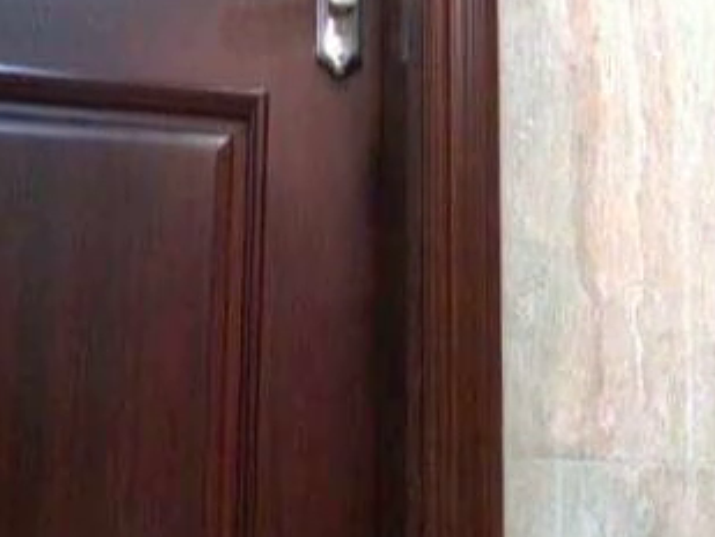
Which object has the greater depth, the spot at (369, 65) or the spot at (426, 133)? Reply in plain English.
The spot at (369, 65) is farther.
Distance from camera to the spot at (52, 515): does it exceed 40 inches? (yes/no)
No.
How far away does the spot at (642, 119) sit from the point where this was shot? Reply in plain English.
That's 26.9 inches.
Range to the spot at (100, 84)? Reply in plain English.
Roughly 27.1 inches from the viewpoint.
